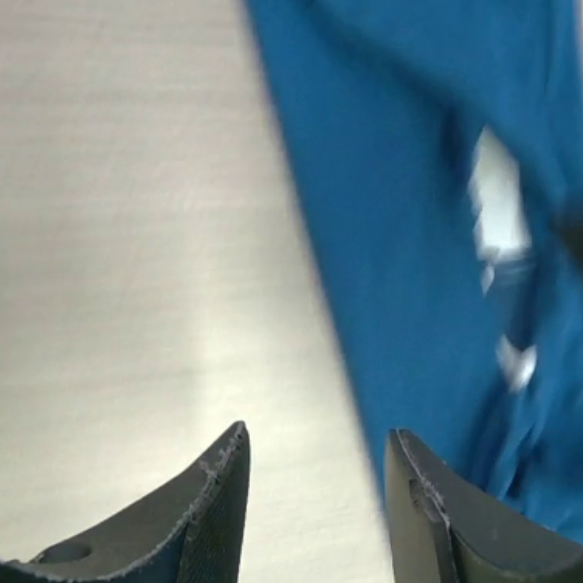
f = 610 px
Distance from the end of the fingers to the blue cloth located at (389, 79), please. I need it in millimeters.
311
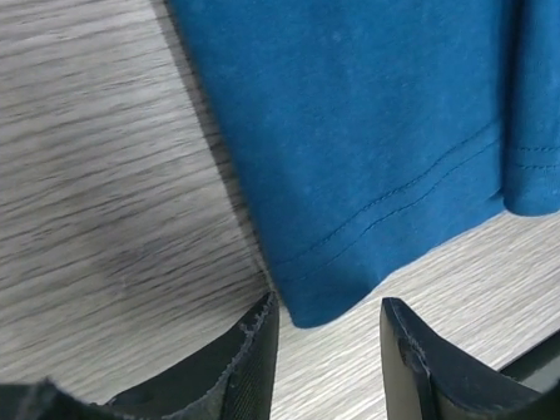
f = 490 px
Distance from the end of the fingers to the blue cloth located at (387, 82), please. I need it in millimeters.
68
